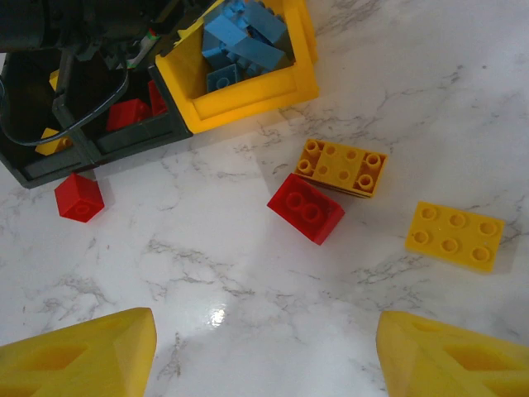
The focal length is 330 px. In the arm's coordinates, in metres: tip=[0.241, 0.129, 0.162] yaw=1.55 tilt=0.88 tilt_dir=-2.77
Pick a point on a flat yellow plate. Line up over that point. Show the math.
Flat yellow plate: at (455, 236)
Where the gripper would land: (359, 325)
Offset right in the image ~ 0.065 m
Offset up in the image ~ 0.050 m
Image right, in the arm's axes = (cos(yaw), sin(yaw)) = (cos(1.55), sin(1.55)) = (0.021, 1.000)
Image up, in the arm's axes = (-sin(yaw), cos(yaw)) = (-1.000, 0.021)
Move = offset right * image right + offset up * image up = 0.065 * (0.021, 1.000) + 0.050 * (-1.000, 0.021) = (-0.049, 0.066) m
Target = tip + move = (0.241, 0.129) + (-0.049, 0.066) = (0.192, 0.195) m
Distance to move = sqrt((-0.049)**2 + 0.066**2) = 0.082 m
Lined up before the move (within 0.02 m)? 0.082 >= 0.02, so no
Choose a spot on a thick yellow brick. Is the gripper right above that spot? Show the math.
Thick yellow brick: at (343, 168)
Where the gripper would land: (359, 325)
Offset right in the image ~ 0.003 m
Offset up in the image ~ 0.107 m
Image right, in the arm's axes = (cos(yaw), sin(yaw)) = (cos(1.55), sin(1.55)) = (0.021, 1.000)
Image up, in the arm's axes = (-sin(yaw), cos(yaw)) = (-1.000, 0.021)
Move = offset right * image right + offset up * image up = 0.003 * (0.021, 1.000) + 0.107 * (-1.000, 0.021) = (-0.107, 0.005) m
Target = tip + move = (0.241, 0.129) + (-0.107, 0.005) = (0.134, 0.134) m
Distance to move = sqrt((-0.107)**2 + 0.005**2) = 0.107 m
Lined up (within 0.02 m)? 0.107 >= 0.02, so no
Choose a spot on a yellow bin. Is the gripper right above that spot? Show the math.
Yellow bin: at (249, 94)
Where the gripper would land: (359, 325)
Offset right in the image ~ -0.064 m
Offset up in the image ~ 0.178 m
Image right, in the arm's axes = (cos(yaw), sin(yaw)) = (cos(1.55), sin(1.55)) = (0.021, 1.000)
Image up, in the arm's axes = (-sin(yaw), cos(yaw)) = (-1.000, 0.021)
Move = offset right * image right + offset up * image up = -0.064 * (0.021, 1.000) + 0.178 * (-1.000, 0.021) = (-0.179, -0.060) m
Target = tip + move = (0.241, 0.129) + (-0.179, -0.060) = (0.062, 0.069) m
Distance to move = sqrt((-0.179)**2 + (-0.060)**2) = 0.189 m
Lined up (within 0.02 m)? 0.189 >= 0.02, so no
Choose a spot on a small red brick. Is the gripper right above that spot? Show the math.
Small red brick: at (79, 199)
Where the gripper would land: (359, 325)
Offset right in the image ~ -0.265 m
Offset up in the image ~ 0.119 m
Image right, in the arm's axes = (cos(yaw), sin(yaw)) = (cos(1.55), sin(1.55)) = (0.021, 1.000)
Image up, in the arm's axes = (-sin(yaw), cos(yaw)) = (-1.000, 0.021)
Move = offset right * image right + offset up * image up = -0.265 * (0.021, 1.000) + 0.119 * (-1.000, 0.021) = (-0.125, -0.263) m
Target = tip + move = (0.241, 0.129) + (-0.125, -0.263) = (0.116, -0.134) m
Distance to move = sqrt((-0.125)**2 + (-0.263)**2) = 0.291 m
Lined up (within 0.02 m)? 0.291 >= 0.02, so no
